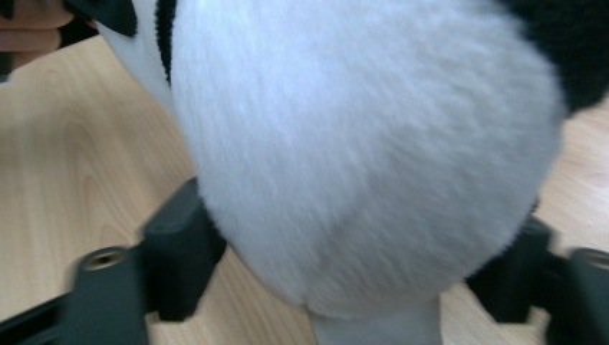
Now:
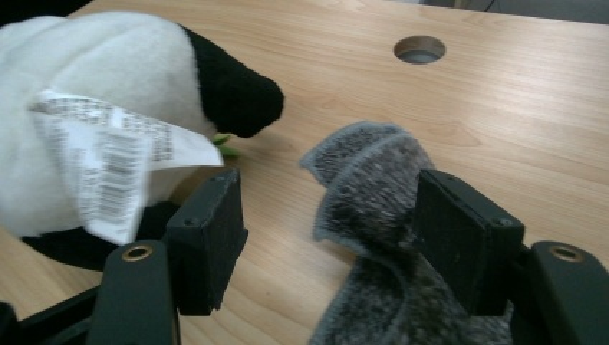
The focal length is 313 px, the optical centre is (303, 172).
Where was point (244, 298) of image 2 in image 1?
out of view
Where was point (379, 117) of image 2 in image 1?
out of view
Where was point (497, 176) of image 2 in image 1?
out of view
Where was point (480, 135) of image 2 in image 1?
out of view
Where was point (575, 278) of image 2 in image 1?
on the gripper
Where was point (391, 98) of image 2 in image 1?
out of view
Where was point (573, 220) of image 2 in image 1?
out of view
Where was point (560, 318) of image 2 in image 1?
on the gripper
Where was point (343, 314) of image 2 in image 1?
out of view
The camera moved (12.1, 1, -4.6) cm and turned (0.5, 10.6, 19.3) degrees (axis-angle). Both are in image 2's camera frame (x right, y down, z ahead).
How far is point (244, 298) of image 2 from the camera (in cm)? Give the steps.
In image 1: out of view, so can't triangulate
Depth by eye ≈ 19.1 cm
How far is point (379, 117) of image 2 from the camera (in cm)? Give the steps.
In image 1: out of view, so can't triangulate
Depth by eye ≈ 26.4 cm
